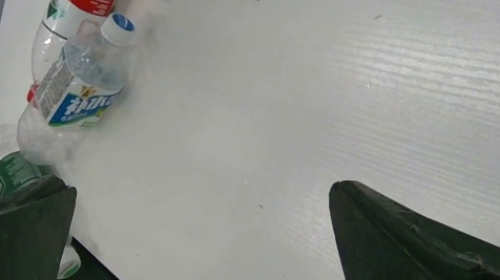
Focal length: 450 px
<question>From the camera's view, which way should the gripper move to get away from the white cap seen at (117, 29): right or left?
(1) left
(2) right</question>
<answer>2</answer>
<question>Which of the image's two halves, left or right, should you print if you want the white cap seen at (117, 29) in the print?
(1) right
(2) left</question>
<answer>2</answer>
